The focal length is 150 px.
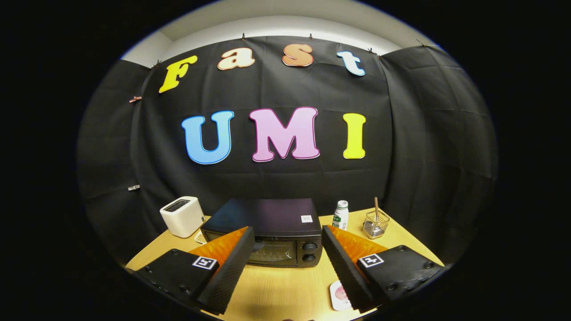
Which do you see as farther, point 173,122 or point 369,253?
point 173,122

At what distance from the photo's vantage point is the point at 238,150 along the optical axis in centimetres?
74.0

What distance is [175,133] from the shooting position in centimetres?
67.0

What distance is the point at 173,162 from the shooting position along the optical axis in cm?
68.4

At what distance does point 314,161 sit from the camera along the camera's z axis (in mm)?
798

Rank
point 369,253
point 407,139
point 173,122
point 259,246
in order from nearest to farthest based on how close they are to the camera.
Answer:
1. point 369,253
2. point 259,246
3. point 173,122
4. point 407,139

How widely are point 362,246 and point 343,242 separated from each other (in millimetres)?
17

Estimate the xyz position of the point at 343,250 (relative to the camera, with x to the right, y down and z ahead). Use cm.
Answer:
(4.0, 7.2, 8.6)

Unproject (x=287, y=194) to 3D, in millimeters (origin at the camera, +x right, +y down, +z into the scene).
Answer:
(-13, 178, 801)

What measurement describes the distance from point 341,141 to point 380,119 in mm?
396

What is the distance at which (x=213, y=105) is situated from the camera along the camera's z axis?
0.69 meters

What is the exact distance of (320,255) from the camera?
325 millimetres

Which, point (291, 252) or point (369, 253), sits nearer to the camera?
point (369, 253)

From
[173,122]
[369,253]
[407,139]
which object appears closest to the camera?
[369,253]

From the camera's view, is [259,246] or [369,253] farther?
[259,246]

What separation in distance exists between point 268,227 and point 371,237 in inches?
16.94

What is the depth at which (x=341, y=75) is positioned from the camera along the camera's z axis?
2.483ft

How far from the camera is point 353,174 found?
844 millimetres

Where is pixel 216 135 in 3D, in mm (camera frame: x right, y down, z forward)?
(-398, -195, 713)

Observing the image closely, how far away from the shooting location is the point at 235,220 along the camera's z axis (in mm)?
375

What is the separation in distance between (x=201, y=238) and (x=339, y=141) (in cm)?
91.4

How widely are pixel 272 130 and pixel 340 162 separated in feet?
1.44

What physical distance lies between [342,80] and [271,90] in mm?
491
